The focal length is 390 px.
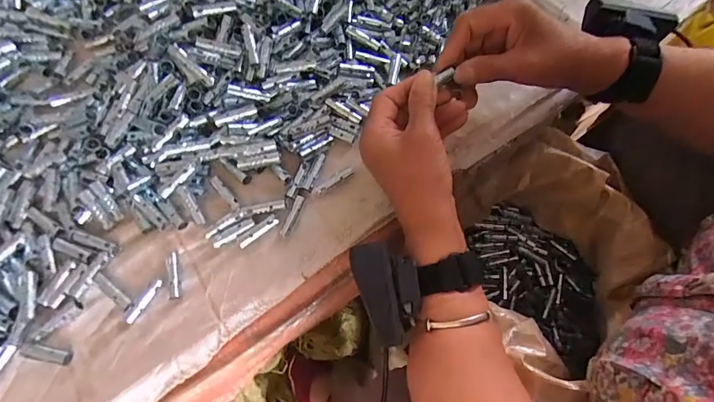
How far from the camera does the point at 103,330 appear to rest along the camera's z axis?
1.106 feet

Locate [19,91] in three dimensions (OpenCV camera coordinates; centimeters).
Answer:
(-33.7, -11.1, 40.6)

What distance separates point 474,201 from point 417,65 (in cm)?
15.5

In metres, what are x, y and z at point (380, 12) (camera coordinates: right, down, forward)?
(0.026, -0.203, 0.412)

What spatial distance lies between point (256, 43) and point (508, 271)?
1.306 ft

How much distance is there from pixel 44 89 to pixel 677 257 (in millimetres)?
648

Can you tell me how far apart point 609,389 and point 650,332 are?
0.156 feet

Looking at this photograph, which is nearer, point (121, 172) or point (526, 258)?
point (121, 172)

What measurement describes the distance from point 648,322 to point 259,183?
32.8 cm

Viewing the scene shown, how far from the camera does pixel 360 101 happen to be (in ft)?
1.244

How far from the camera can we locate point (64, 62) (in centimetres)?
40.5

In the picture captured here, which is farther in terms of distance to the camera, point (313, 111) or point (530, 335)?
point (313, 111)

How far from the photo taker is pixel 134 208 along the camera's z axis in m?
0.357

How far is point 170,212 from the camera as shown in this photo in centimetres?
35.7

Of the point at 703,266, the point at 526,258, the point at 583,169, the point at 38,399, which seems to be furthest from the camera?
the point at 526,258

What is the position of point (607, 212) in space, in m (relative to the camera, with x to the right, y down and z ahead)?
(0.265, 0.012, 0.400)

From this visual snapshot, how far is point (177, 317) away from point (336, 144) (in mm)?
203

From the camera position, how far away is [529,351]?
1.083ft

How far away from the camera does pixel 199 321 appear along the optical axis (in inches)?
12.93

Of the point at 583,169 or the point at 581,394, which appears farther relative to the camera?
the point at 583,169

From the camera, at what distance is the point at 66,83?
41.1 cm

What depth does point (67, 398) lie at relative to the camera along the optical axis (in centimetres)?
32.1

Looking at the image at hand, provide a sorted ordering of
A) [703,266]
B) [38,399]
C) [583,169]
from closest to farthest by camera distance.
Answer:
[703,266] → [38,399] → [583,169]
